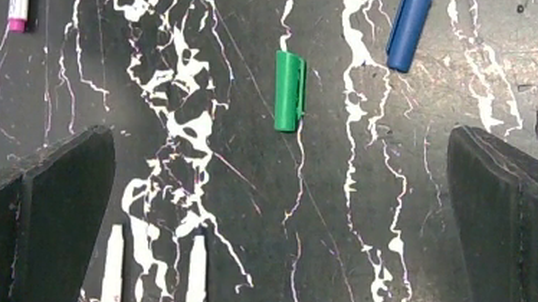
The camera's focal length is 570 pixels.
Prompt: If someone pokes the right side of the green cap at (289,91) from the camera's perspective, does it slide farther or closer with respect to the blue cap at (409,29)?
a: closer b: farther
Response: b

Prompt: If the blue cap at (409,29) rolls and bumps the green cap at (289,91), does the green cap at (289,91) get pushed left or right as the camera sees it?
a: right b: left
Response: b

